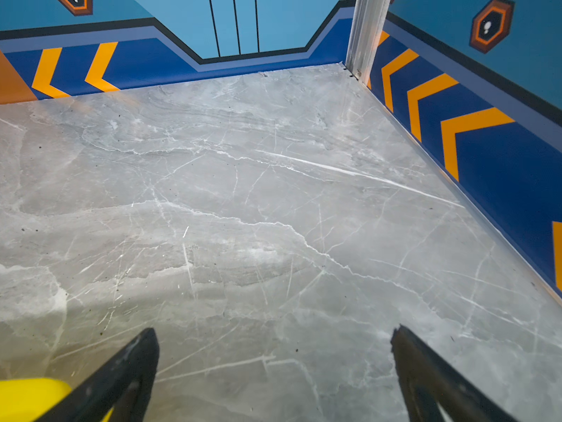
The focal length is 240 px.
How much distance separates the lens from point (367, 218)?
0.775 feet

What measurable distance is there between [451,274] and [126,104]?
46.0 cm

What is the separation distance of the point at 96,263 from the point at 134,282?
1.73 inches

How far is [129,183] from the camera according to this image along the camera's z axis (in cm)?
26.3

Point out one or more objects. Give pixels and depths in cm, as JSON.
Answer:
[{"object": "bin", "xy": [0, 398], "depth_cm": 9.2}]

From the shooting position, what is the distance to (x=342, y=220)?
0.235 metres

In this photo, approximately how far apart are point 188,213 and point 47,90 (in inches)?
15.76

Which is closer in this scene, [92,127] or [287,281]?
[287,281]

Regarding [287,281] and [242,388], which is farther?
[287,281]

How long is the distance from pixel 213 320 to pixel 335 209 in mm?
147

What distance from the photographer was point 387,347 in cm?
17.2

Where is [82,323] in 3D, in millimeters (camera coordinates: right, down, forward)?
(-152, 80, 180)

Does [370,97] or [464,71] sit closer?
[464,71]

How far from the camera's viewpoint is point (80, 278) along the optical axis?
0.200 metres

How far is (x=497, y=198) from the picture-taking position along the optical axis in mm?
283

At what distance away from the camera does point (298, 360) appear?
16.7 centimetres

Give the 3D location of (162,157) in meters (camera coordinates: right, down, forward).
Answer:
(-0.148, -0.062, 0.289)

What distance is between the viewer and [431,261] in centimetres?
21.0
